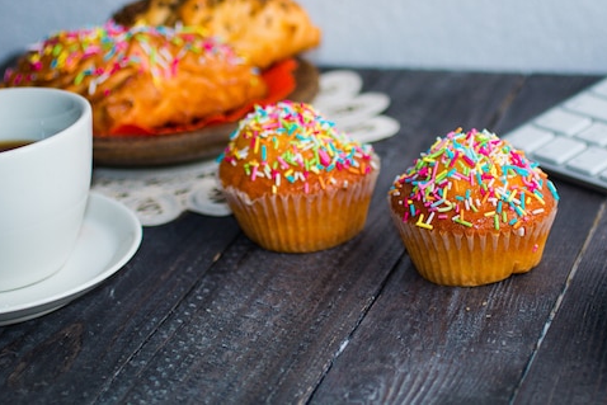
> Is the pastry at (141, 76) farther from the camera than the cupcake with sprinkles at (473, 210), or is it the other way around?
The pastry.
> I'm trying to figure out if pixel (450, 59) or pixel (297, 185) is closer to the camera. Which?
Pixel (297, 185).
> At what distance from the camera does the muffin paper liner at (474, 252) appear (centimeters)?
Approximately 63.0cm.
